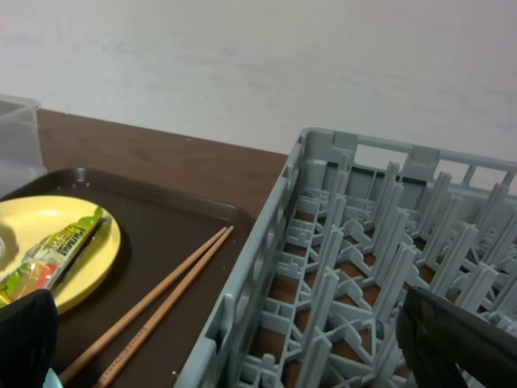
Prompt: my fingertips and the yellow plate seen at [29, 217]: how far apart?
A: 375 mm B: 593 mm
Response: A

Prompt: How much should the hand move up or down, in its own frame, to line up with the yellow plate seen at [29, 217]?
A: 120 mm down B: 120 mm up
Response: A

